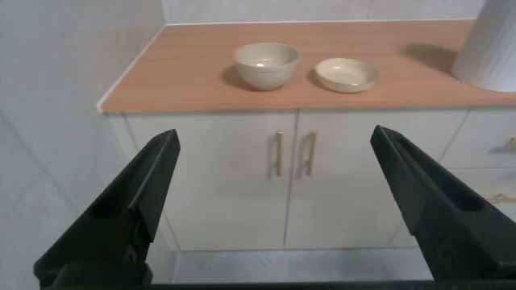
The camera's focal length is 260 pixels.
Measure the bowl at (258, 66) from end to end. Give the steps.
Real size ~ 12.6 cm
Edges: (236, 66), (297, 66)
Size in the image = 297 - 236 = 61 px
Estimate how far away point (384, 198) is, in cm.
80.0
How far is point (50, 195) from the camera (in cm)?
43.1
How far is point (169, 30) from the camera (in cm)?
92.9
